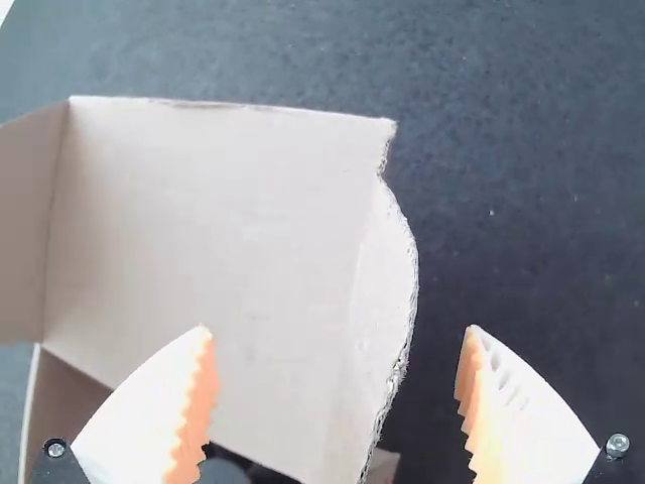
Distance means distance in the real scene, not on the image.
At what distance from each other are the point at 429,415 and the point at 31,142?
0.230 m

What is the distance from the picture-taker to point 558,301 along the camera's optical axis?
0.811 ft

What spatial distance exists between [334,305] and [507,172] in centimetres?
14.0

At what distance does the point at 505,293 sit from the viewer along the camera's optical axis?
10.15 inches

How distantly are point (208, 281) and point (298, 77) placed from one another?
178 millimetres

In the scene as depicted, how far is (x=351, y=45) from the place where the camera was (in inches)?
12.61

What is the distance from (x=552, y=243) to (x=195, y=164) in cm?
17.1

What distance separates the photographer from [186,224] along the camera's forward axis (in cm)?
20.2

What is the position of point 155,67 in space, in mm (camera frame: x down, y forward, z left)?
(-141, 378, 131)

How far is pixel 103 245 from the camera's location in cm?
22.1

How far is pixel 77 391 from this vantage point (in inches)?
10.65

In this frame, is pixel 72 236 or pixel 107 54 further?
pixel 107 54

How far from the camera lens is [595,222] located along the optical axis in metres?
0.248

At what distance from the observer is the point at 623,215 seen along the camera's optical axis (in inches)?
9.55

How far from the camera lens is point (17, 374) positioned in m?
0.369

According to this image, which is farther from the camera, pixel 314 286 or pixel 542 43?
pixel 542 43

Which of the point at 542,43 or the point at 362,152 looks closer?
the point at 362,152

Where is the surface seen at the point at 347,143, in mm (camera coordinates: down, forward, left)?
(-35, 176, -5)

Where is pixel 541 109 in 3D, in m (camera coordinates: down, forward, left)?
(-0.078, 0.269, -0.113)

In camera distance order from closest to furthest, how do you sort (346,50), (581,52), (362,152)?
1. (362,152)
2. (581,52)
3. (346,50)

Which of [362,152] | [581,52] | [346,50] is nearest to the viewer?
[362,152]

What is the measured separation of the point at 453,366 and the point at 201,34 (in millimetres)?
286

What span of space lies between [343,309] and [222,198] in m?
0.060
